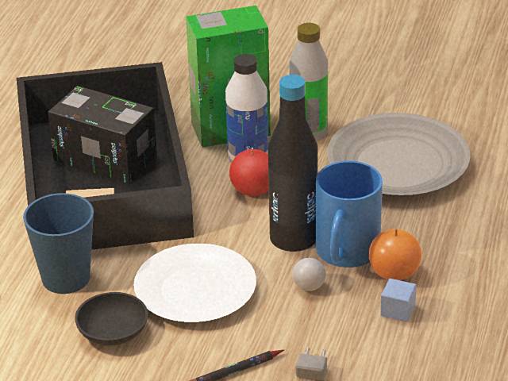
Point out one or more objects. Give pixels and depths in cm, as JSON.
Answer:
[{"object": "cup", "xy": [61, 240], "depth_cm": 187.9}, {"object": "bottle", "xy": [292, 171], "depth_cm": 192.4}]

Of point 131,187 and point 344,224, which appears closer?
point 344,224

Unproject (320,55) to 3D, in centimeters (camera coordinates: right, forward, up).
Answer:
(8.7, 211.8, 17.7)

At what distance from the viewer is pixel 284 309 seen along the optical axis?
191.0cm

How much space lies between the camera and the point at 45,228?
6.399 ft

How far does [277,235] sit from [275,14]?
569 mm

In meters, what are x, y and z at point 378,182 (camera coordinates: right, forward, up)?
(0.151, 1.954, 0.009)

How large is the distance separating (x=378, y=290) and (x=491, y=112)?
41.9cm

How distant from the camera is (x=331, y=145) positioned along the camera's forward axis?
214.2cm

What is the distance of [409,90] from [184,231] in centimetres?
45.1

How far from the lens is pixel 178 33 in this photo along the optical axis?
2.421 metres

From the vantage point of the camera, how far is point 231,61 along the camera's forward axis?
211.2cm

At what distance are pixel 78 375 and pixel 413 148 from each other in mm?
595

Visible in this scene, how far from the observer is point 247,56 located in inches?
81.80

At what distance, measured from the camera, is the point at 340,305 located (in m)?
1.914

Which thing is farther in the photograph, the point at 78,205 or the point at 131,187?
the point at 131,187

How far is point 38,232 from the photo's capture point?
187.7 centimetres

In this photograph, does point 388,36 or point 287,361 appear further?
point 388,36
